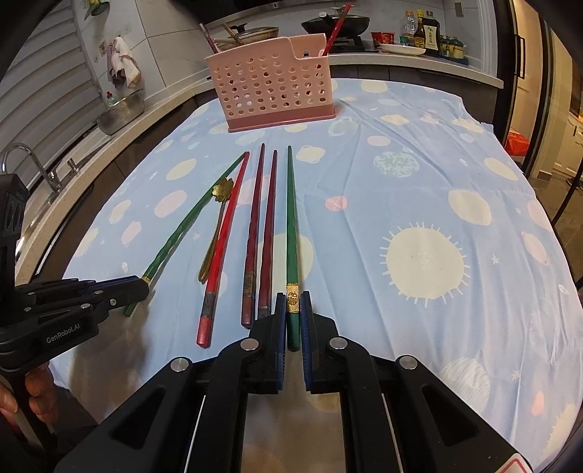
I need to know: is the spot at <459, 194> over 9cm from the camera? (yes/no)
=> Yes
Taking 6cm as the threshold, is the spot at <455, 230> beyond it from the camera? (yes/no)
=> Yes
The pink basket at <273, 87> vs the spot at <132, 183>: is the first one farther from the camera? (yes/no)
=> No
